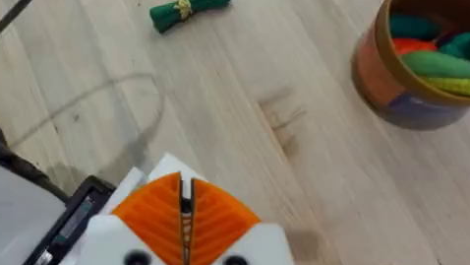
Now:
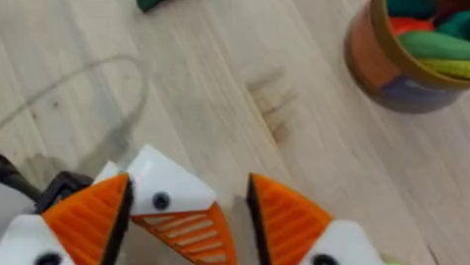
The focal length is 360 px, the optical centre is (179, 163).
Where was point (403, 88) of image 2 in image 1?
[408, 105]
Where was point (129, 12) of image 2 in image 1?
[146, 33]
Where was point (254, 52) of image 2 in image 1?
[265, 71]
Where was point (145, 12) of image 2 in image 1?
[161, 33]
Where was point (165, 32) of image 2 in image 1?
[181, 51]
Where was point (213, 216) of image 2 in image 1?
moved
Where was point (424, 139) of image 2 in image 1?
[431, 155]
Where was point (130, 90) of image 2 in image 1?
[147, 105]
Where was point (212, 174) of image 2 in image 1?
[224, 186]
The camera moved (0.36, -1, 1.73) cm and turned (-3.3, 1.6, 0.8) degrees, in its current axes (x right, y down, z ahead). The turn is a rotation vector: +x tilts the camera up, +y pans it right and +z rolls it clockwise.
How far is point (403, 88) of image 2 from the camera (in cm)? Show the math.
Match in image 1: (408, 105)
Lens distortion: small
With the camera's turn undone = (408, 105) rotated by (3.3, -1.6, -0.8) degrees = (396, 82)
Shift in x = 396 - 403 = -7 px, too small to triangulate
Depth: about 33.4 cm
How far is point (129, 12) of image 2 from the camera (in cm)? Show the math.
Match in image 1: (146, 33)
Lens distortion: small
With the camera's turn undone = (146, 33) rotated by (3.3, -1.6, -0.8) degrees = (133, 9)
Shift in x = 133 - 129 = 4 px, too small to triangulate
Depth: about 41.4 cm
